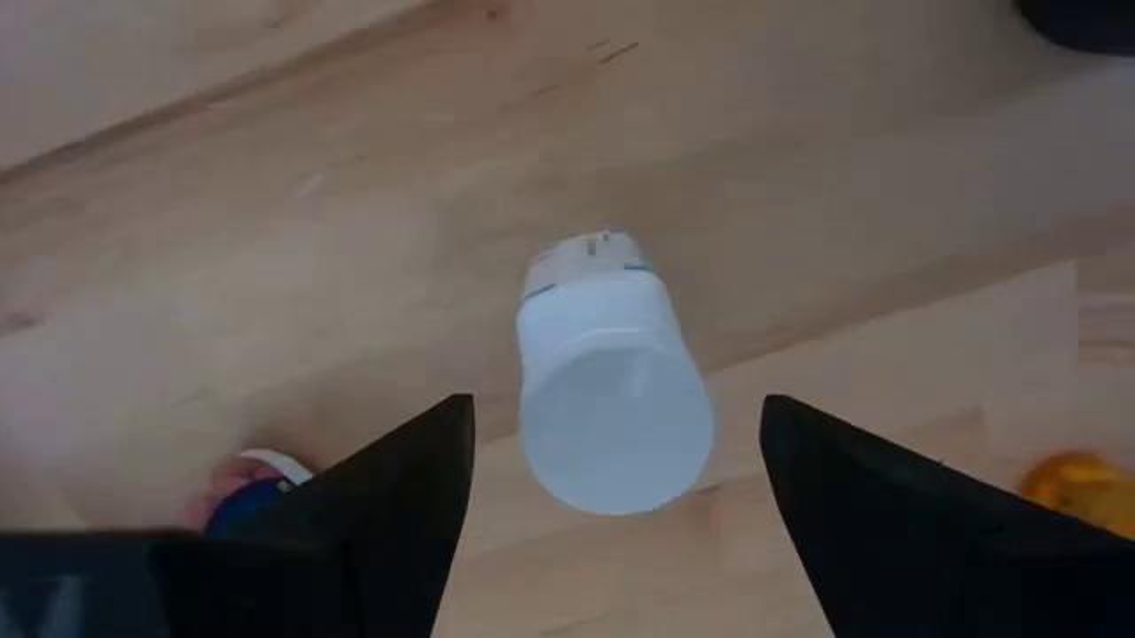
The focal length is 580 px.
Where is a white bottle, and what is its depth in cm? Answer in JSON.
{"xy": [616, 408], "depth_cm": 11.1}
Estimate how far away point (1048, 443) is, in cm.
21.4
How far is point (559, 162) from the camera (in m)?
0.177
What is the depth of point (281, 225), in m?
0.182
